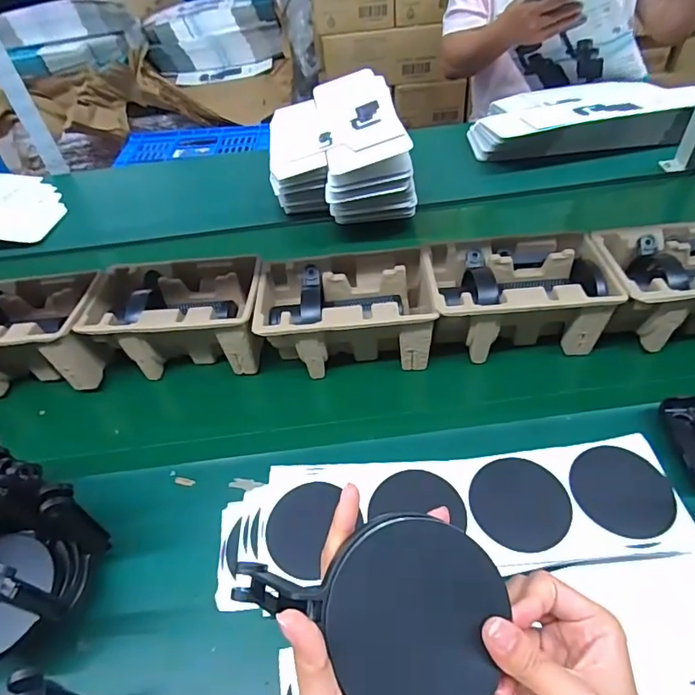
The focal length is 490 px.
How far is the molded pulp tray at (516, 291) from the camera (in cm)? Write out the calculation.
Edges: (435, 306), (625, 289)
Actual size ≈ 25.2 cm
Apparent size = √((625 − 435)² + (306 − 289)²) = 191 px
Depth = focal length × actual size / apparent size = 490 × 25.2 / 191 = 64.6 cm
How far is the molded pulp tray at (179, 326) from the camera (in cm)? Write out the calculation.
Edges: (73, 326), (252, 316)
Actual size ≈ 24.8 cm
Apparent size = √((252 − 73)² + (326 − 316)²) = 179 px
Depth = focal length × actual size / apparent size = 490 × 24.8 / 179 = 67.9 cm
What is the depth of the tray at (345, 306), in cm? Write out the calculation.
Edges: (252, 327), (438, 312)
Actual size ≈ 25.2 cm
Apparent size = √((438 − 252)² + (327 − 312)²) = 187 px
Depth = focal length × actual size / apparent size = 490 × 25.2 / 187 = 66.0 cm
